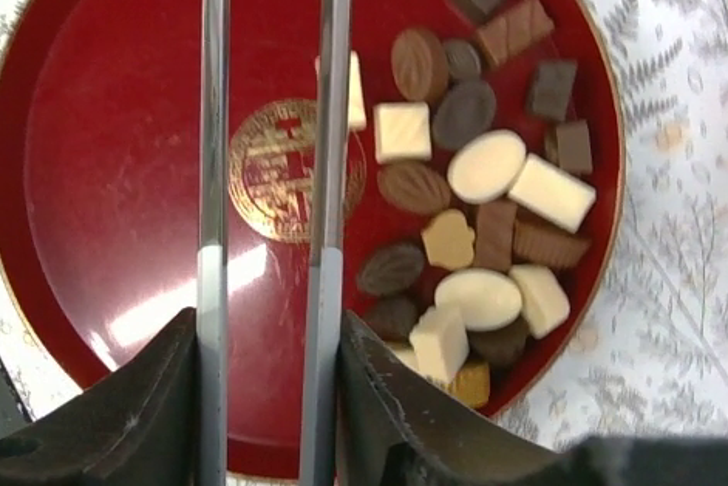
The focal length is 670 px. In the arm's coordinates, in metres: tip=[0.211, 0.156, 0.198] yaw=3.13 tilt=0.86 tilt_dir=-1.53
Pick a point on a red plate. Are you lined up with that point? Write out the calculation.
Red plate: at (90, 164)
Where the gripper would land if lowered vertically: (296, 272)
Gap right in the image ≈ -0.106 m
Gap up in the image ≈ 0.056 m
Image right, in the arm's axes = (cos(yaw), sin(yaw)) = (cos(3.13), sin(3.13)) = (-1.000, 0.012)
Image up, in the arm's axes = (-sin(yaw), cos(yaw)) = (-0.012, -1.000)
Move = gap right × image right + gap up × image up = -0.106 × (-1.000, 0.012) + 0.056 × (-0.012, -1.000) = (0.105, -0.057) m
Goal = tip + move = (0.211, 0.156) + (0.105, -0.057) = (0.316, 0.099) m
Distance to move = √(0.105² + (-0.057)²) = 0.119 m
Lined up (within 0.02 m)? 0.119 ≥ 0.02, so no
